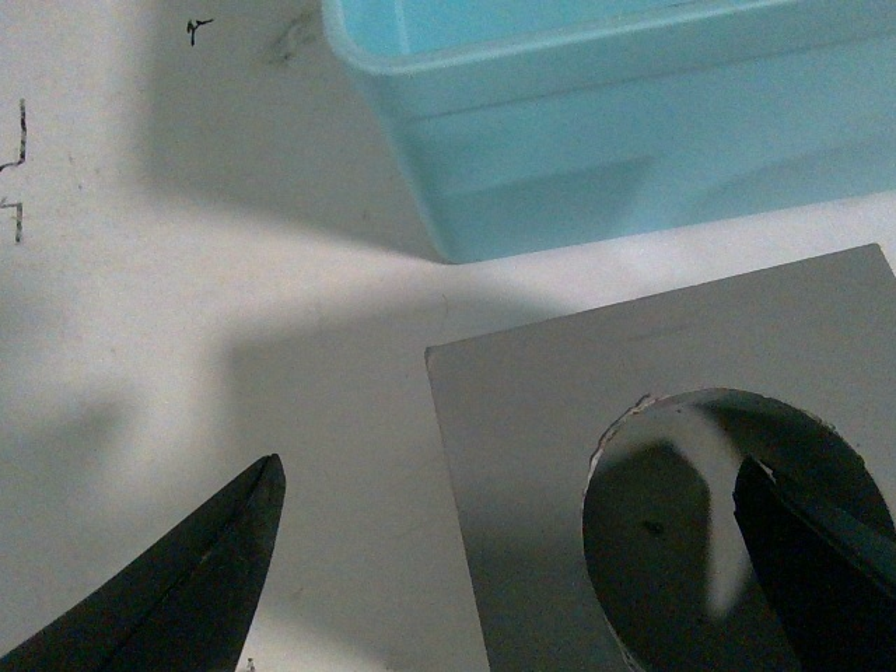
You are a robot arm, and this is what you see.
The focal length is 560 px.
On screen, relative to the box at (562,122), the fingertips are lower.
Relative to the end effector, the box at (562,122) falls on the right.
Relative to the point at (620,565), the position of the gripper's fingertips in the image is higher.
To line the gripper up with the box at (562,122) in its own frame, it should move 2 centimetres right and 5 centimetres up.
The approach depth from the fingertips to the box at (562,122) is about 5 centimetres.
